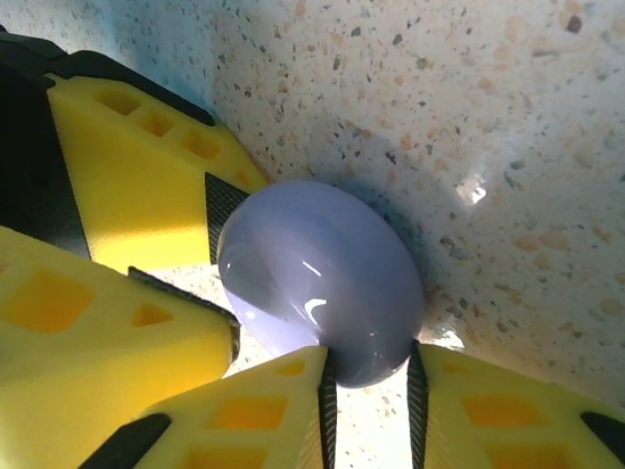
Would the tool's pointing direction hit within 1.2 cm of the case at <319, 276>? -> No
